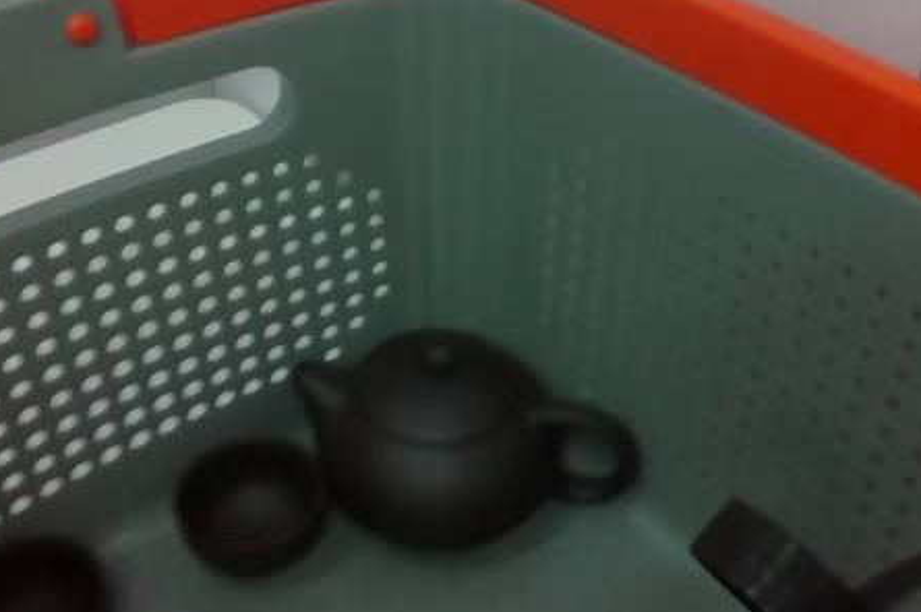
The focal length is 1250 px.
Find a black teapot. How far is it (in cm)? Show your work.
Pixel: (439, 460)
Endpoints: (323, 476), (560, 399)
Span in the image = sqrt((560 - 323)**2 + (476 - 399)**2) = 249 px
Real span ~ 8.3 cm
Distance = focal length * real span / span in the image = 1250 * 8.3 / 249 = 41.7 cm
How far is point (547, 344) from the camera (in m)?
0.435
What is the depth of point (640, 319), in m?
0.389
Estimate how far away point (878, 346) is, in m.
0.318
